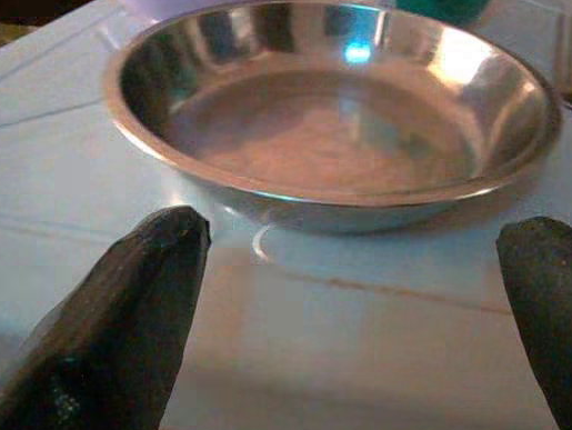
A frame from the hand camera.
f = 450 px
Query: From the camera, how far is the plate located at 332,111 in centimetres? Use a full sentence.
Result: The camera's distance to the plate located at 332,111 comes out to 20 centimetres.
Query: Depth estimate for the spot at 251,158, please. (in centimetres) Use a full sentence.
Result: The range from the camera to the spot at 251,158 is 18 centimetres.
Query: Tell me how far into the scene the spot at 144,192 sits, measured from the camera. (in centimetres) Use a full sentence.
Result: The photo places the spot at 144,192 at a depth of 16 centimetres.
